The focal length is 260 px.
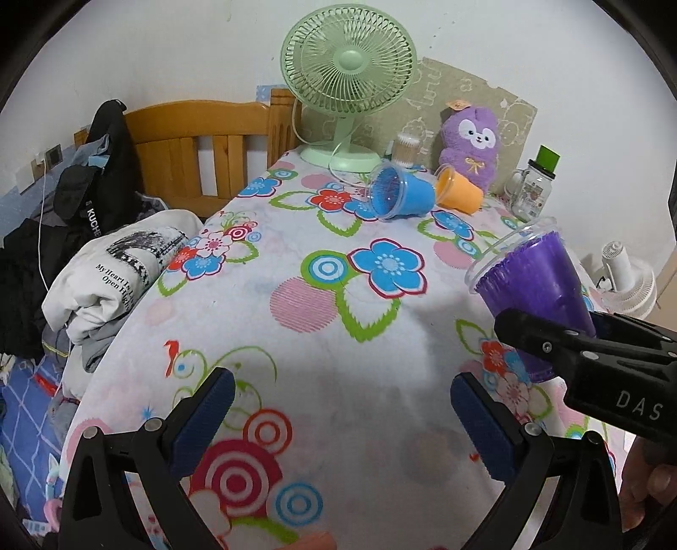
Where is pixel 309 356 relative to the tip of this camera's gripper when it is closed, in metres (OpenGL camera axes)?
(-0.022, -0.009, -0.052)

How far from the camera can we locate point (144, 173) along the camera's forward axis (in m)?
0.598

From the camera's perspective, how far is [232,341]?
17.9 centimetres

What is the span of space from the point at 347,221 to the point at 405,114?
0.395m

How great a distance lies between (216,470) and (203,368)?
72 millimetres

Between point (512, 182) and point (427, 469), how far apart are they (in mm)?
651

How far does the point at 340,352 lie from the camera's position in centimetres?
18.9

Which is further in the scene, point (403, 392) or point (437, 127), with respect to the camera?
point (437, 127)

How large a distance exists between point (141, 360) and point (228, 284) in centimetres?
10.3

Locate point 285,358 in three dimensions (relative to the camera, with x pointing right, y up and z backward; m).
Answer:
(-0.039, -0.045, -0.178)

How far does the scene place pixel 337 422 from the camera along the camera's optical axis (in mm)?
151

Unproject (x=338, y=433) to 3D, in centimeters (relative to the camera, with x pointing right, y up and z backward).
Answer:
(-0.2, -8.6, -14.6)

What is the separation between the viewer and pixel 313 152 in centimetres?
46.2

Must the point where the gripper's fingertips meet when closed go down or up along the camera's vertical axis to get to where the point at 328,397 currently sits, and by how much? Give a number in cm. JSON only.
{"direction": "down", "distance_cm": 3.3}

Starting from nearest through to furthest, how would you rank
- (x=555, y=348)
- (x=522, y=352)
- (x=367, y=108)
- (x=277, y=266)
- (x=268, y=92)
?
(x=555, y=348) → (x=522, y=352) → (x=277, y=266) → (x=367, y=108) → (x=268, y=92)

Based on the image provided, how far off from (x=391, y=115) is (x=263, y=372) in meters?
0.599

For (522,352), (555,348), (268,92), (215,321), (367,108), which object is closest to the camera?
(555,348)

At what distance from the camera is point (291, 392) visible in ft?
0.528

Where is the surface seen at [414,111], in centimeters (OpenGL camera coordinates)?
(17.0, 42.7, -47.8)

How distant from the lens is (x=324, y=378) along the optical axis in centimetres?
17.2

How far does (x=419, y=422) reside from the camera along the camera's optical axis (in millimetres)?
157

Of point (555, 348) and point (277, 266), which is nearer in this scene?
point (555, 348)

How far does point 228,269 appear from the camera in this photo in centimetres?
23.0

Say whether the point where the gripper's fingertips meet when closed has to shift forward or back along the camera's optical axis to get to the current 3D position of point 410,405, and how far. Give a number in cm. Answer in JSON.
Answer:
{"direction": "forward", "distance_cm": 3.5}

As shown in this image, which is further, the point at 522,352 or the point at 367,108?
the point at 367,108

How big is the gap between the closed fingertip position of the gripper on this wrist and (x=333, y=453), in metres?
0.061

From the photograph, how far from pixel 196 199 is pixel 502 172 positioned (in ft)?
2.868
